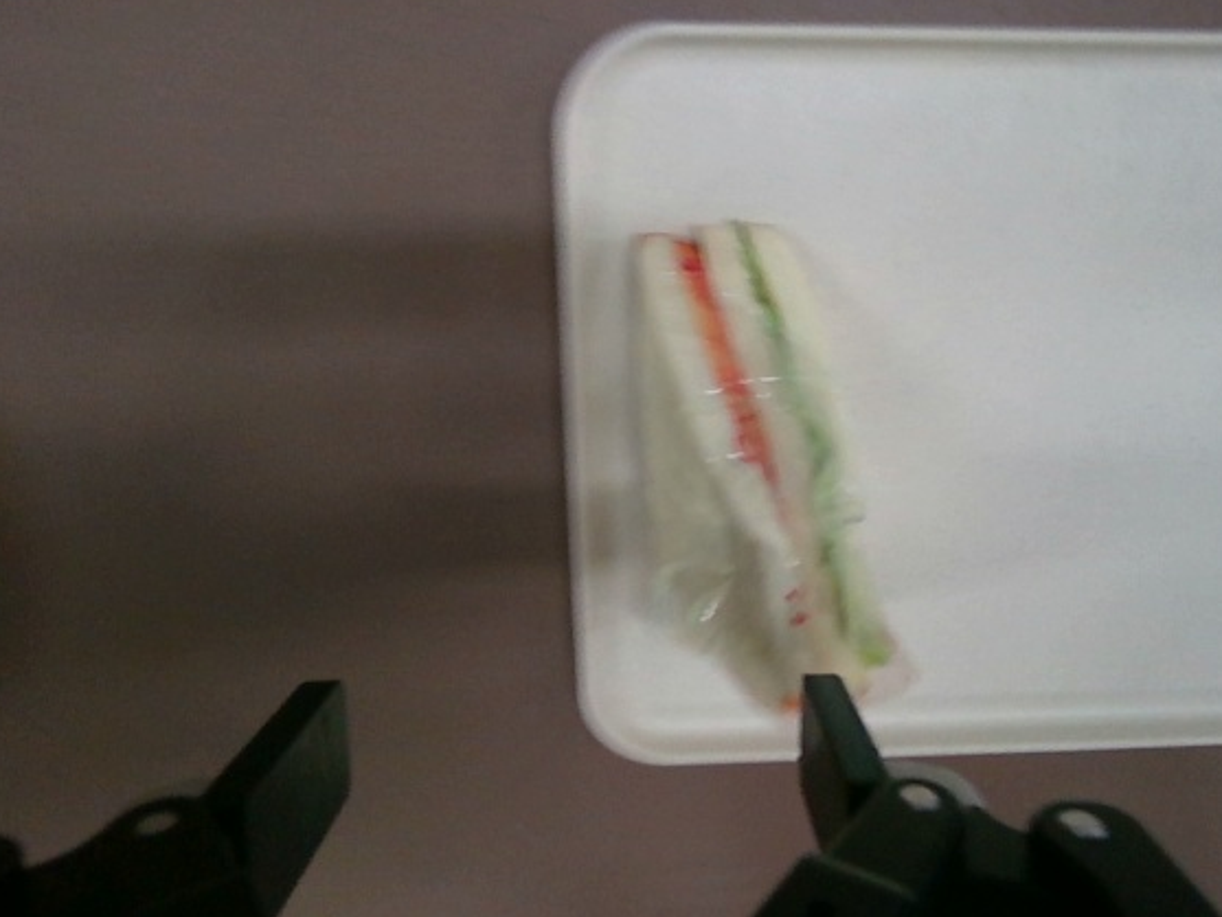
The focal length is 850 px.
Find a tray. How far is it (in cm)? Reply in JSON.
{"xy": [1087, 259], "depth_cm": 29.4}
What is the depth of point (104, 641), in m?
0.32
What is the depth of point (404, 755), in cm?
34.1
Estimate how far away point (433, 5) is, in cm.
26.1
